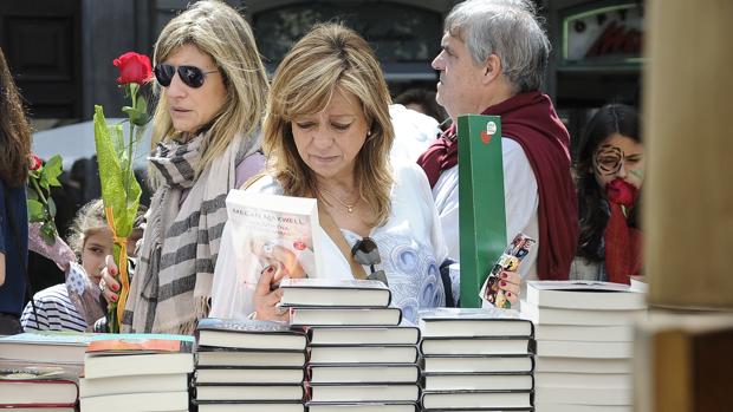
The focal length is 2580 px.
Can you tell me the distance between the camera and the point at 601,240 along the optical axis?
9133 millimetres

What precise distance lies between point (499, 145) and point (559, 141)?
2.01m

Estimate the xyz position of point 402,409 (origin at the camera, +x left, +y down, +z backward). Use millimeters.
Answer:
(-69, 387, -4910)

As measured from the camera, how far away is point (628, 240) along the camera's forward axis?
8828 mm

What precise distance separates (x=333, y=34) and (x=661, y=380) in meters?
4.32

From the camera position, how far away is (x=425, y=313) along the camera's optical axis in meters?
5.04

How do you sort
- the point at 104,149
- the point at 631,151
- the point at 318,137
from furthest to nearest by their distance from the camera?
the point at 631,151 → the point at 104,149 → the point at 318,137

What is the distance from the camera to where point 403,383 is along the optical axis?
489 cm

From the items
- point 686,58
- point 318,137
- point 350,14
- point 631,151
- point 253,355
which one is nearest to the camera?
point 686,58

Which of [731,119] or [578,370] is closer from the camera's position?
[731,119]

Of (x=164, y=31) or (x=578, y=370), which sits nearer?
(x=578, y=370)

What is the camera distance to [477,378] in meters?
4.95

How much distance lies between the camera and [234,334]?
4734 mm

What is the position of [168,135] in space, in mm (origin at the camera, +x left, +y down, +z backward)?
(587, -210, -7652)

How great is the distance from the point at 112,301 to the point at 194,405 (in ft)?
9.12

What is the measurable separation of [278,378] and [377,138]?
146 centimetres

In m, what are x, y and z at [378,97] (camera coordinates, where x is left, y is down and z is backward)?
(-0.03, -0.25, -6.02)

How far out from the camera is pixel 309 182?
6039 millimetres

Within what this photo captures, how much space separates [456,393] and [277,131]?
125cm

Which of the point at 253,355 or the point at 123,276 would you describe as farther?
the point at 123,276

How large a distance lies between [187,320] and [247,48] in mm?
883

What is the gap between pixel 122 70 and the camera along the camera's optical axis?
752 centimetres

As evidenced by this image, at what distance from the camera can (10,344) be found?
4961mm
